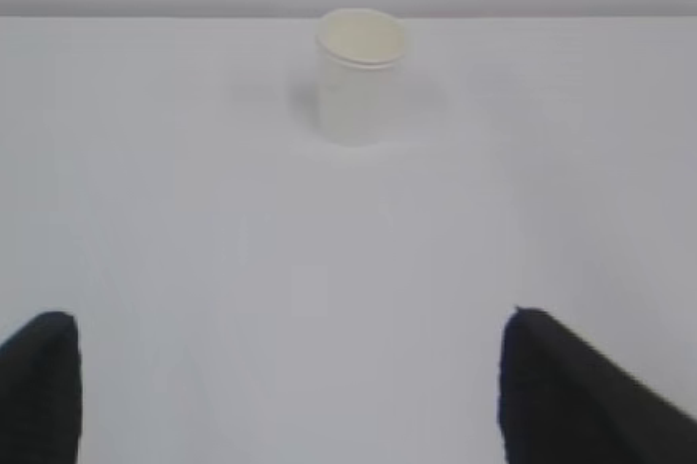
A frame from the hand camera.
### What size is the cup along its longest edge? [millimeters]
Roughly 106 millimetres at its longest.

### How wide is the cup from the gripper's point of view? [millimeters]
Around 56 millimetres, I'd say.

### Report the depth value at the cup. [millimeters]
About 586 millimetres from the camera.

